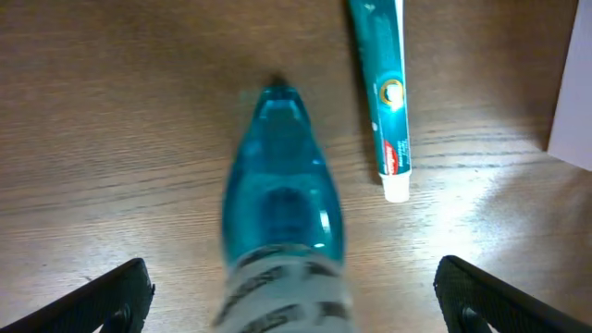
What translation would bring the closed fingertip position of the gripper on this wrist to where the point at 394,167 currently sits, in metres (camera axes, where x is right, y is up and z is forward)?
(0.067, 0.033, 0.108)

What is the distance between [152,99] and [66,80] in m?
0.054

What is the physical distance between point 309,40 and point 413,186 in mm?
132

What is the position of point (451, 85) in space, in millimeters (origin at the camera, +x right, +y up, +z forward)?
(106, 56, 204)

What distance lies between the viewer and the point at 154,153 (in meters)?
0.211

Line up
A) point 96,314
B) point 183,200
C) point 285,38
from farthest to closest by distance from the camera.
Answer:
point 183,200
point 285,38
point 96,314

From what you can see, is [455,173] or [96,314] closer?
[96,314]

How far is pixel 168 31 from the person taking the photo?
18.4 cm

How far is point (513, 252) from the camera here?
0.259 metres

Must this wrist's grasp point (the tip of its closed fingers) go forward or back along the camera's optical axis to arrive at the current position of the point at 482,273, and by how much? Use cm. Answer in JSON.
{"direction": "back", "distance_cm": 1.7}

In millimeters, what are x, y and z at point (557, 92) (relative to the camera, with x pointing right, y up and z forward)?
(183, 52, 209)

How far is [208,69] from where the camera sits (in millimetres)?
193

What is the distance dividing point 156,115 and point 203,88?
0.124 feet

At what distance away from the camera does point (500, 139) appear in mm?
220

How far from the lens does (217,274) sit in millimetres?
252

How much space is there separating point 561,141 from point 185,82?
0.263 meters

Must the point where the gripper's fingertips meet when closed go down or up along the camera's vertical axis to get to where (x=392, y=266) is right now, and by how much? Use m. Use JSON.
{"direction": "down", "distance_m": 0.052}

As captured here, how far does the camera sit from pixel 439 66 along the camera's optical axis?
19.9 centimetres

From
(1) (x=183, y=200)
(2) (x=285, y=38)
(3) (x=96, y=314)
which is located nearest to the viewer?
(3) (x=96, y=314)

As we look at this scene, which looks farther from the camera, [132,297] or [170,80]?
[170,80]

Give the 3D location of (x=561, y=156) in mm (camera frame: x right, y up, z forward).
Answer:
(190, 8, 213)

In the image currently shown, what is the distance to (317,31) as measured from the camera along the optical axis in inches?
7.41

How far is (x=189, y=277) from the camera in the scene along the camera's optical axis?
251mm

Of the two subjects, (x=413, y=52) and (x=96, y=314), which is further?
(x=413, y=52)

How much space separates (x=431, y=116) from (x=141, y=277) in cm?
19.9

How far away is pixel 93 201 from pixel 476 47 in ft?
0.953

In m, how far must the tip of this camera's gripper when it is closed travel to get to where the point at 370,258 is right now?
0.176
